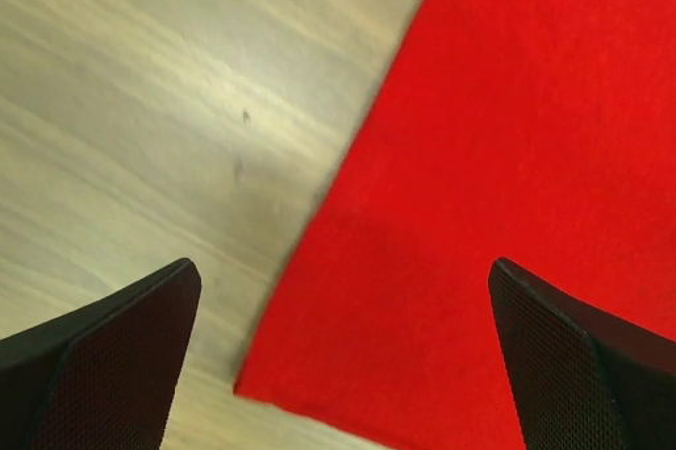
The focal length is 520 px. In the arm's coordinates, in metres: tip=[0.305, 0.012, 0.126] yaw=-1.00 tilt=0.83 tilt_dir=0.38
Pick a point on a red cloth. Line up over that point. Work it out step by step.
Red cloth: pixel (574, 121)
Spot straight below the gripper: (306, 231)
Error right in the image ≈ 0.146 m
Error up in the image ≈ 0.057 m
Image right, in the arm's axes = (cos(yaw), sin(yaw)) = (cos(-1.00), sin(-1.00)) = (0.540, -0.841)
Image up, in the arm's axes = (-sin(yaw), cos(yaw)) = (0.841, 0.540)
Move = error right × image right + error up × image up = 0.146 × (0.540, -0.841) + 0.057 × (0.841, 0.540) = (0.127, -0.092) m
Target = tip + move = (0.305, 0.012) + (0.127, -0.092) = (0.432, -0.080) m
Length of the move = √(0.127² + (-0.092)²) = 0.157 m
Lined up before moving (within 0.02 m)? 0.157 ≥ 0.02, so no
